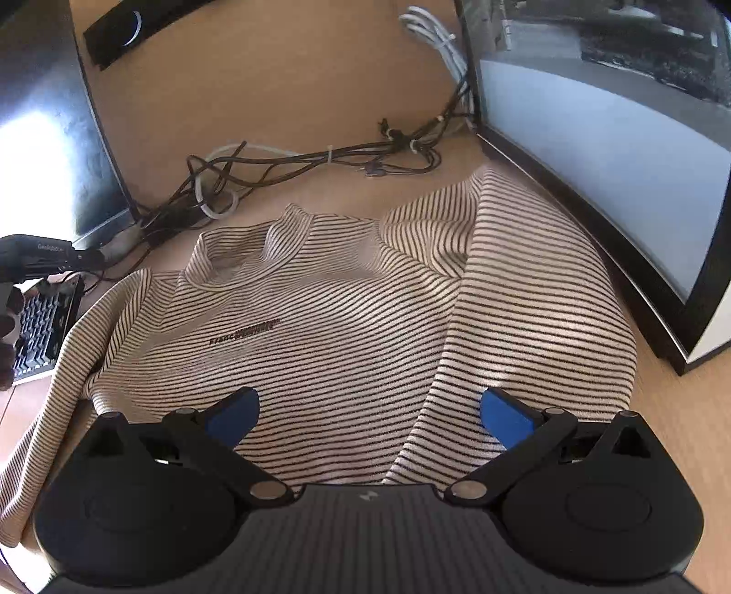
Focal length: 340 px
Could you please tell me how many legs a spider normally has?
Eight legs

Note to self: check how much farther pixel x=154, y=175 is from the camera than pixel x=581, y=207. [cm] Return JSON.
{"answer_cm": 22.4}

Between pixel x=575, y=79 and pixel x=546, y=108, which is at greater depth? Return JSON.
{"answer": "pixel x=546, y=108"}

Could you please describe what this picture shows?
A long-sleeved top is spread out on a wooden surface among a monitor, a keyboard, tangled cables and a glass-sided case, with a black gripper in the foreground.

In terms of distance to the camera, which is greater: the striped sweater located at x=347, y=329 or the desk located at x=283, y=101? Return JSON.
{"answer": "desk"}

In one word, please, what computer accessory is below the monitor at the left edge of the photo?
Keyboard

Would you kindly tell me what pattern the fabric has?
It has thin, dark stripes on a light background.

Please report the distance between the lens and pixel x=326, y=490. [cm] Return JSON.
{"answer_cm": 5.6}

